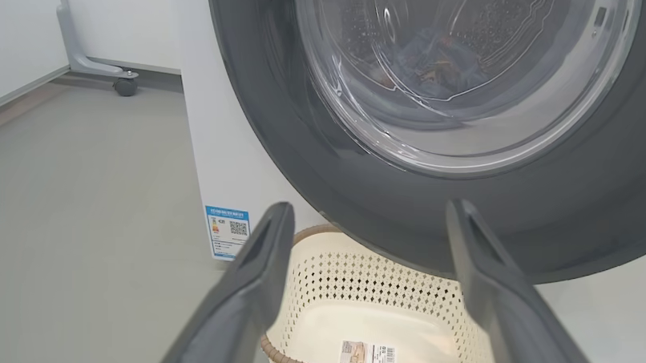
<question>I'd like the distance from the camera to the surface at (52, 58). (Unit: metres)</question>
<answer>1.097 metres</answer>
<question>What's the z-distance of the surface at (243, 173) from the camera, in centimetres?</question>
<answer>52.6 centimetres</answer>
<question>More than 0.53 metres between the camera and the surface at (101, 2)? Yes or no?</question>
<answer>yes</answer>
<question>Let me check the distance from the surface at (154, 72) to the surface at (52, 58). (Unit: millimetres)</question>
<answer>260 millimetres</answer>
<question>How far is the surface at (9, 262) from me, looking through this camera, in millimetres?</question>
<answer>669 millimetres</answer>
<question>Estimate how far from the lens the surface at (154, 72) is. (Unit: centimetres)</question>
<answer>117.0 centimetres</answer>
